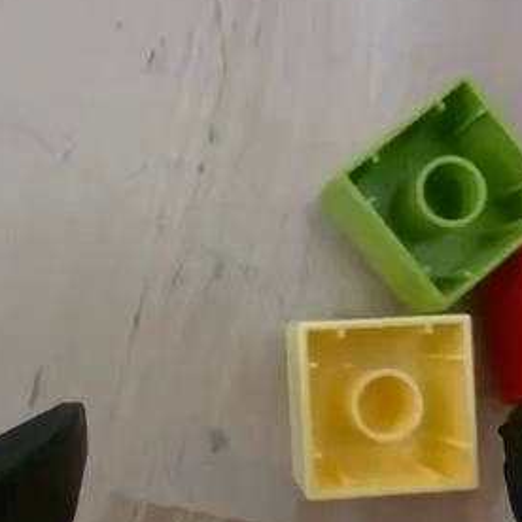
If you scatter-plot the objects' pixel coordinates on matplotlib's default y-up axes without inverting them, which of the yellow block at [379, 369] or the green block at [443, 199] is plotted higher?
the yellow block
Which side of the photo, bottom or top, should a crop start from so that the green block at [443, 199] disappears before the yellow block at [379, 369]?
top
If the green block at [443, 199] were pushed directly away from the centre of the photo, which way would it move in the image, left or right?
right
